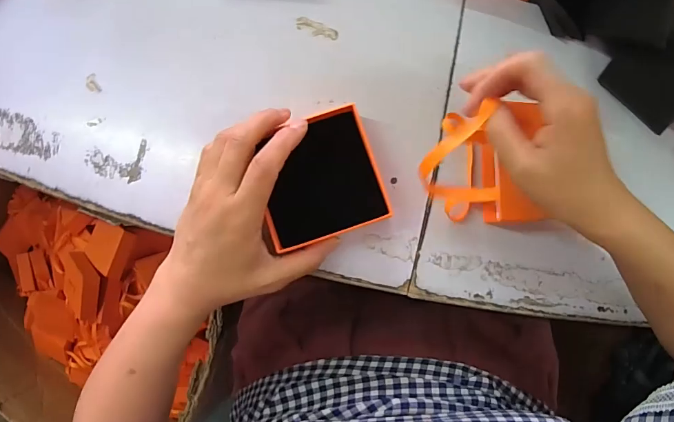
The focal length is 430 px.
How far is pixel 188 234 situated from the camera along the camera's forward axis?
0.295 m

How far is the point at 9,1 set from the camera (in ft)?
1.137

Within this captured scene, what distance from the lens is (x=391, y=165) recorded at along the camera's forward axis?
33.5 centimetres

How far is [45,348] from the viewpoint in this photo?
734 mm

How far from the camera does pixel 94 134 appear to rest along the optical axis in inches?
13.40

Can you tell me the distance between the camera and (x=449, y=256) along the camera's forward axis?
33.2cm

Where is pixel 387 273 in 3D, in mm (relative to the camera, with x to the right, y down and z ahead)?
(40, 50, 333)

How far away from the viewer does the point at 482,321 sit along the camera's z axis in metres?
0.415

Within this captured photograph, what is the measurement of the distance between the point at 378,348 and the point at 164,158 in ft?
0.837

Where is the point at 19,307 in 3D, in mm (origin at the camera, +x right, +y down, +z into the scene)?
(-828, 273, 858)

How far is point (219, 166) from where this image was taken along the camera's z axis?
0.288 metres

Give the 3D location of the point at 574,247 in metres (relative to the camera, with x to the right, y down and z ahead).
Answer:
(0.208, 0.037, 0.332)

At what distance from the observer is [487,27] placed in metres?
0.342
